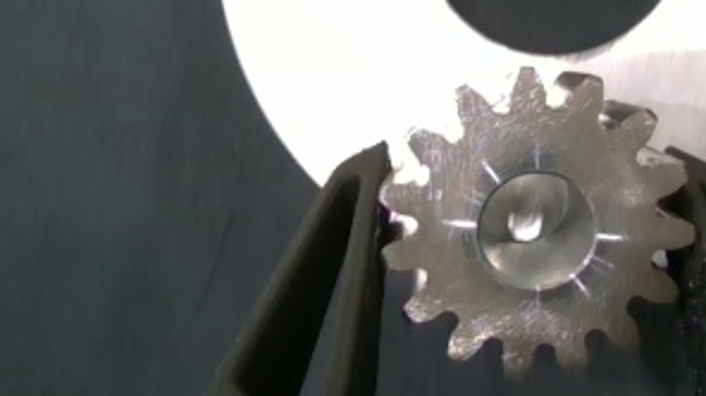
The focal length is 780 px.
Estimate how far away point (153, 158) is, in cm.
17.5
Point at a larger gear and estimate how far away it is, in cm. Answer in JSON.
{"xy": [545, 230], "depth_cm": 10.3}
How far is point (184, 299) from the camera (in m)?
0.177
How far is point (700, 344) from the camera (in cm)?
10.1
